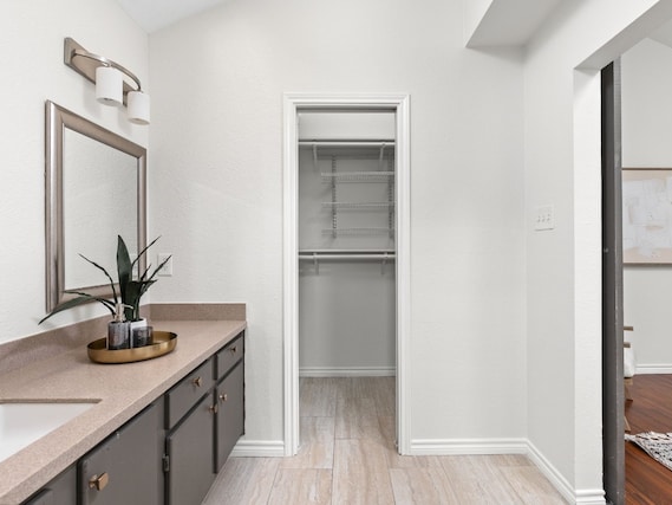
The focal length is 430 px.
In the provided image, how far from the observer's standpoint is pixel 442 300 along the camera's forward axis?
241 cm

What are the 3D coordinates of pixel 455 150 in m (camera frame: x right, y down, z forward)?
(0.67, -0.57, 2.40)

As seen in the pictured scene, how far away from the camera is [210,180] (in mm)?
2438

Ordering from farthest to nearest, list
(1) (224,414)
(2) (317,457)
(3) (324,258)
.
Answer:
(3) (324,258) > (2) (317,457) > (1) (224,414)

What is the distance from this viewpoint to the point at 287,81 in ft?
7.97

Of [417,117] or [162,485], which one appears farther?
[417,117]

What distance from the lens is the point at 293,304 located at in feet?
7.99

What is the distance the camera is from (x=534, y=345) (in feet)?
7.51

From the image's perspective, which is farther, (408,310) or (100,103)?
(408,310)

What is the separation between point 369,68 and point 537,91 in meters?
0.92

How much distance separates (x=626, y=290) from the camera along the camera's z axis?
147 inches

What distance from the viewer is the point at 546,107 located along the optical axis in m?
2.14

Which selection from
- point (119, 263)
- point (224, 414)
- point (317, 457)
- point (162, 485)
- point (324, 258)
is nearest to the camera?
point (162, 485)

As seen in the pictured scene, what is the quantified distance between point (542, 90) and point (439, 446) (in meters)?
1.99

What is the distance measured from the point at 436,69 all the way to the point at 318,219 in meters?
1.81

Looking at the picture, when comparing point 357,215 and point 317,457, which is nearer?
point 317,457

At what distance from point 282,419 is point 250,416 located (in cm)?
18

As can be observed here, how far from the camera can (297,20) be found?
7.99 ft

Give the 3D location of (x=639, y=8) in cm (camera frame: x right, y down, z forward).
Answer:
(106, -85, 146)

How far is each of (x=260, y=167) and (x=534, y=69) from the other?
158 cm

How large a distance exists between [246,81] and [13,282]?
154 centimetres

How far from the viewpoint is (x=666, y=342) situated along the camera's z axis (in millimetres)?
3707

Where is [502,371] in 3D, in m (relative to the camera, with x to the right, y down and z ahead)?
(0.94, 0.67, 2.39)
